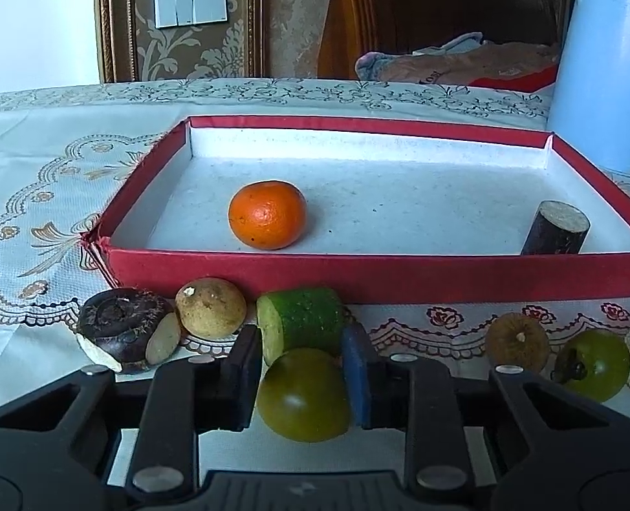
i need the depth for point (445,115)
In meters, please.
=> roughly 0.521 m
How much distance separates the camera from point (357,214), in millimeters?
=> roughly 316 mm
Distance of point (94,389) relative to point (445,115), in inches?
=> roughly 20.0 in
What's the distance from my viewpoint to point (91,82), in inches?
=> roughly 33.1 in
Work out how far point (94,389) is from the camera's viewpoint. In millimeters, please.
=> roughly 88 mm
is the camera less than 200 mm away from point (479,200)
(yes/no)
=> no
